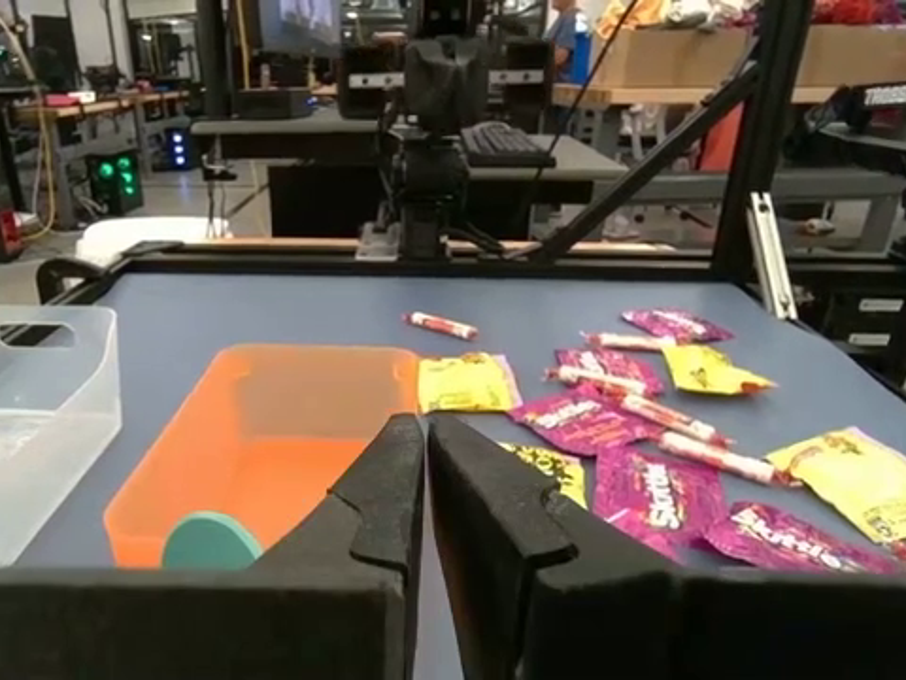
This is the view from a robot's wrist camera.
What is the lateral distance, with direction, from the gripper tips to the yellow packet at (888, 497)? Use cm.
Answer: right: 28.5
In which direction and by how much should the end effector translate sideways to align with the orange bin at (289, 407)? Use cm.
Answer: left: 6.2
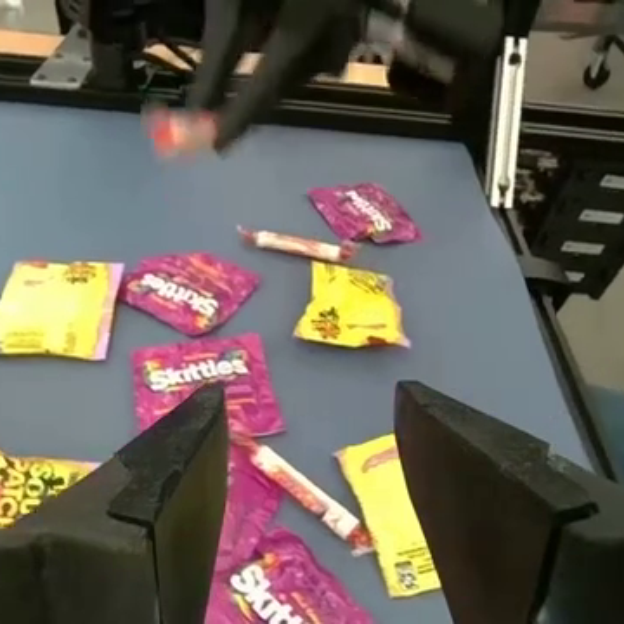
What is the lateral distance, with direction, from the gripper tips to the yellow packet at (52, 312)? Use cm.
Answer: left: 14.0
